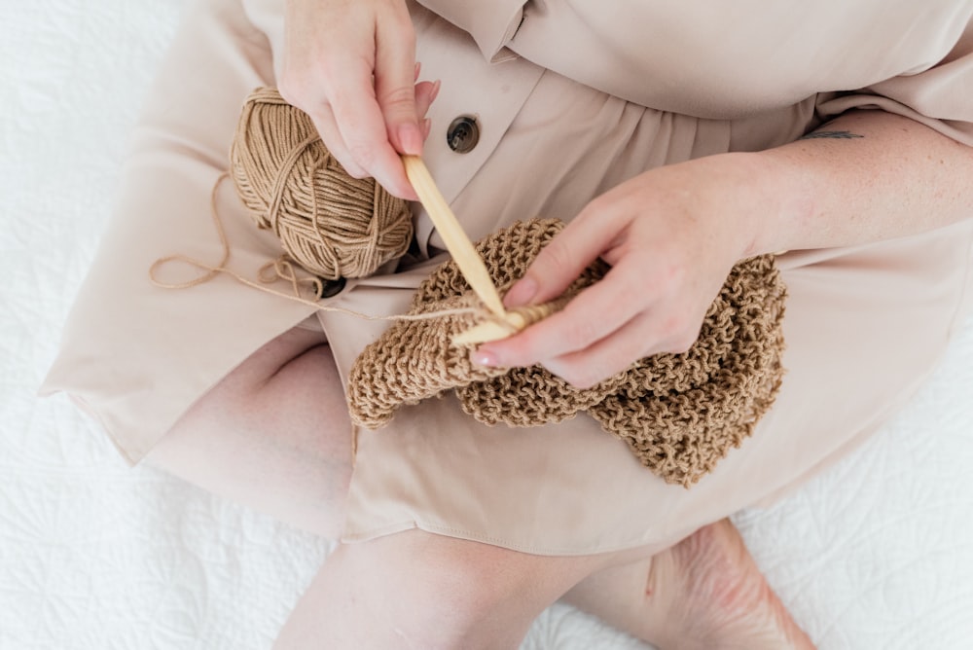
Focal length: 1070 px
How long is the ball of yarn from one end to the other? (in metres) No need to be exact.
around 0.10 m
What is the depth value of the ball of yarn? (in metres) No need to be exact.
around 0.52 m
